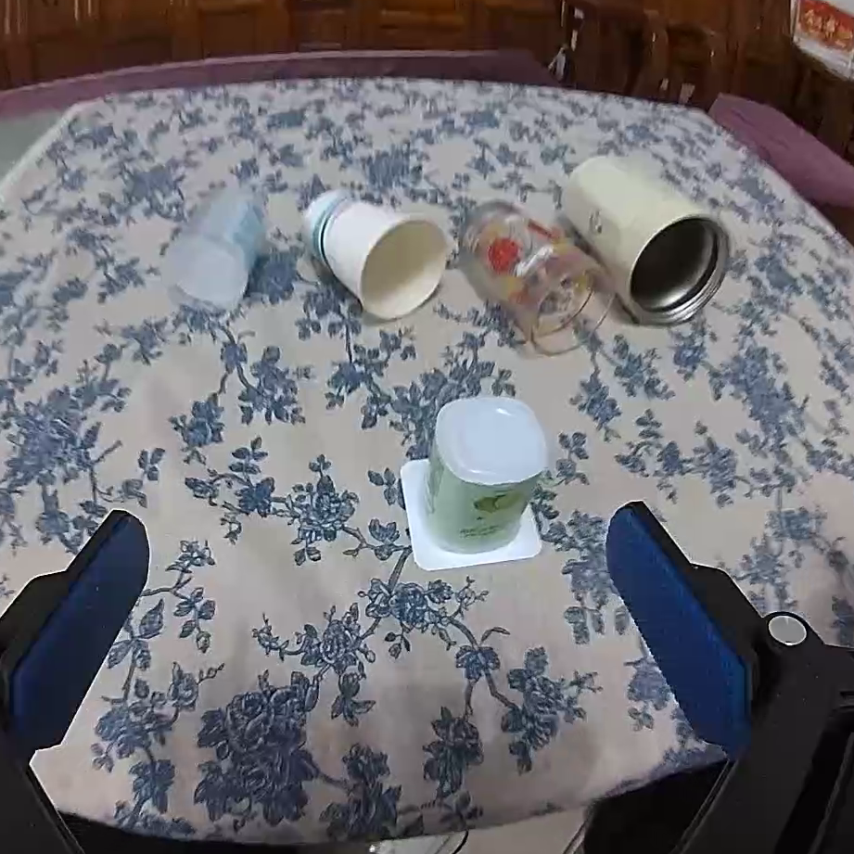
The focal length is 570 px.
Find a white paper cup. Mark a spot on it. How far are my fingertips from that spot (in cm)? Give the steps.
Where the fingertips would meet: at (378, 499), depth: about 13.1 cm
White paper cup: at (388, 254), depth: about 34.9 cm
Forward = object depth - fingertip depth = 34.9 - 13.1 = 21.8 cm
Right of the fingertips: about 0.6 cm
Down from the fingertips: about -9.4 cm
Total distance = sqrt(forward^2 + right^2 + down^2) = sqrt(21.8^2 + 0.6^2 + (-9.4)^2) = 23.7 cm
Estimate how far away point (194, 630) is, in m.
0.22
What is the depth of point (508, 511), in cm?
23.5
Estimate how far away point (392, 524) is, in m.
0.27
